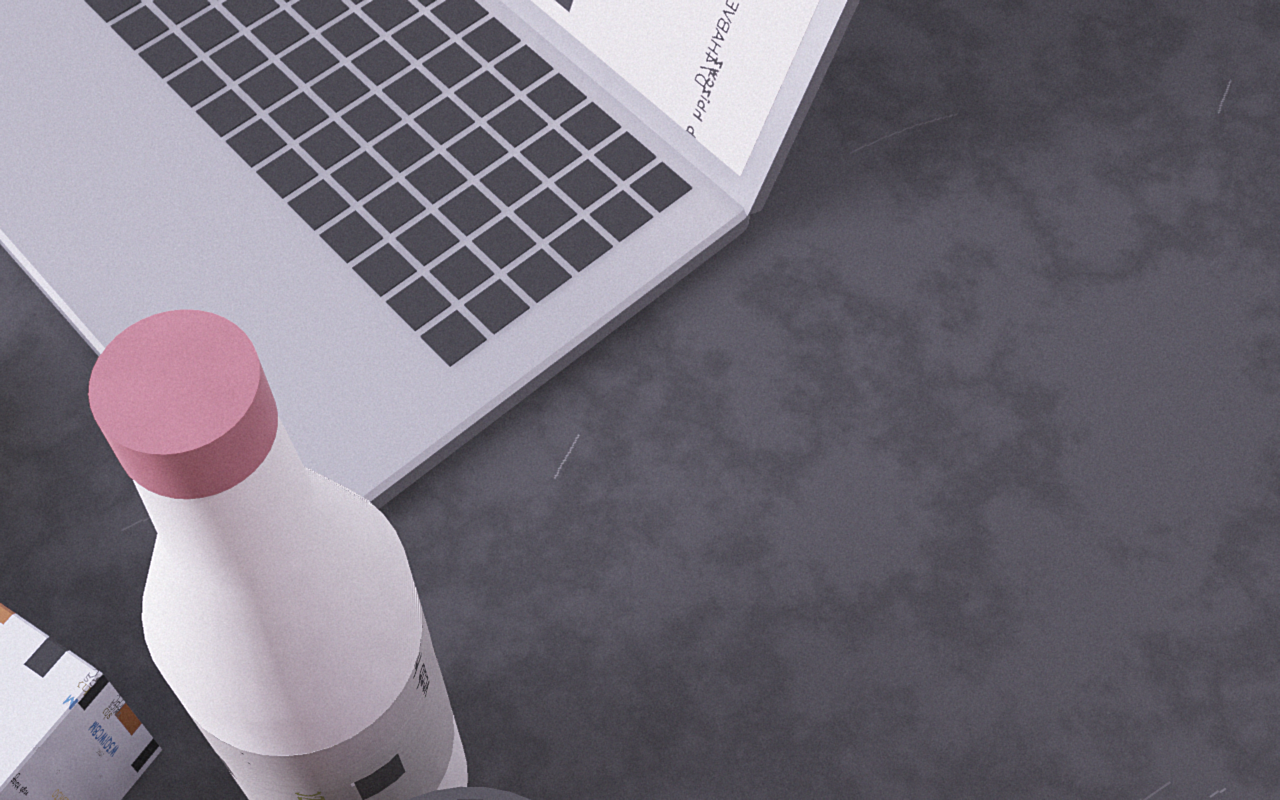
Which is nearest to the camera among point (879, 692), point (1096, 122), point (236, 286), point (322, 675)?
point (322, 675)

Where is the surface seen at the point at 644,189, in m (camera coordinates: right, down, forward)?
(0.002, -0.075, 0.585)

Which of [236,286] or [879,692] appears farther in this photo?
[236,286]

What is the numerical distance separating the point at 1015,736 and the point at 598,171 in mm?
243

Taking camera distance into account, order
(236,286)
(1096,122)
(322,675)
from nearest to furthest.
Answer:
(322,675)
(236,286)
(1096,122)

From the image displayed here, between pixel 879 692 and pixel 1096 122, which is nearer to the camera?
pixel 879 692

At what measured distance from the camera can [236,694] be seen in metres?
0.350

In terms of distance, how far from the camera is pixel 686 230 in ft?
1.895

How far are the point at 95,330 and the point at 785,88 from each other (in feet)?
0.812

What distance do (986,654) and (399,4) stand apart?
329 millimetres

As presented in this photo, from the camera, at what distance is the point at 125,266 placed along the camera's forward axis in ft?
1.872

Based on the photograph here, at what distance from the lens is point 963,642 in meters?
0.511

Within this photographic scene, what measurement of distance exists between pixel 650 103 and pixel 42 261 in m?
0.221

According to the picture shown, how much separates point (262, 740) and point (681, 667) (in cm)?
17.1

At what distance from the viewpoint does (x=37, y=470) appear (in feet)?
1.783

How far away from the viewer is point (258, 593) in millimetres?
331

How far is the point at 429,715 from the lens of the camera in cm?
41.4

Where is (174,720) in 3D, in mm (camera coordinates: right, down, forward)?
(-141, 97, 500)

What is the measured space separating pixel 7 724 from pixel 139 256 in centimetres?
19.5

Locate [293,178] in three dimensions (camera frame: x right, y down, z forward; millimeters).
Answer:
(-124, -79, 589)

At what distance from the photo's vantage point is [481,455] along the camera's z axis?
54.6 cm

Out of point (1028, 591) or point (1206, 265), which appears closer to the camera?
point (1028, 591)

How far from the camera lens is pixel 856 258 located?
0.586 metres
